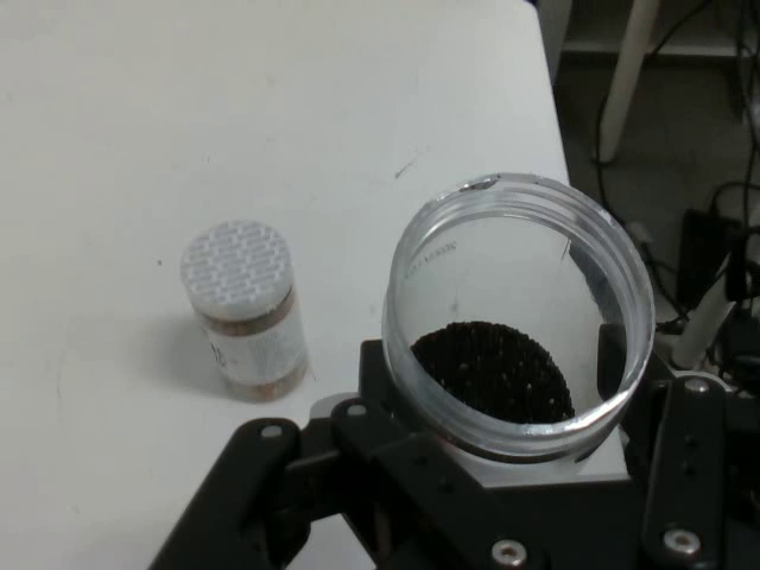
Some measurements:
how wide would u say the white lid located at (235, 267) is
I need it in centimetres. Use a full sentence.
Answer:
A gripper closing on the white lid located at (235, 267) needs an opening of about 6.1 cm.
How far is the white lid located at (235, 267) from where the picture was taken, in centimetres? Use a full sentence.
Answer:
The camera sees the white lid located at (235, 267) at a depth of 41.5 cm.
